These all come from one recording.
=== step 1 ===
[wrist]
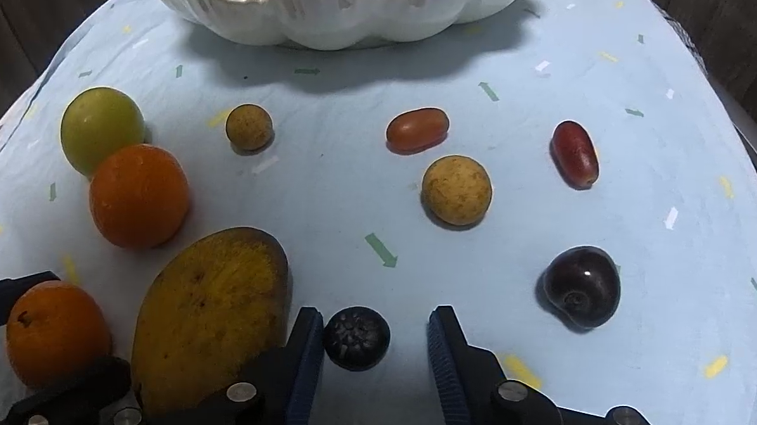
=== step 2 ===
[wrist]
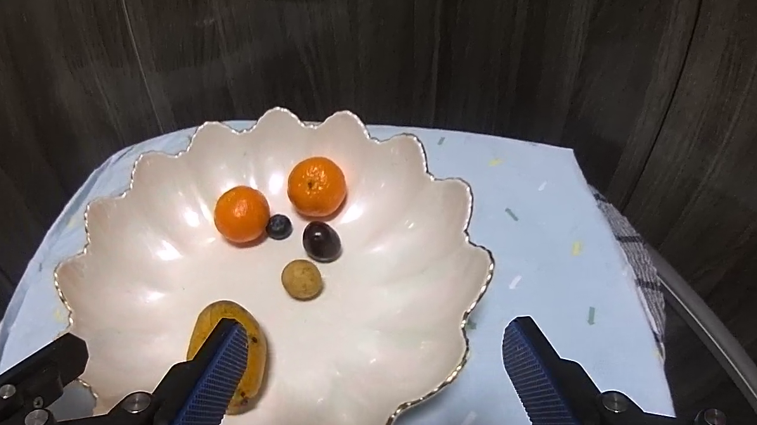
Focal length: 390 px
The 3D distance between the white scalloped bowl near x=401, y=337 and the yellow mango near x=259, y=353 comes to 0.087 m.
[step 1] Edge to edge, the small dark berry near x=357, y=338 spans 0.021 m.
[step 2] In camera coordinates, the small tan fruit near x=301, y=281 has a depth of 0.254 m.
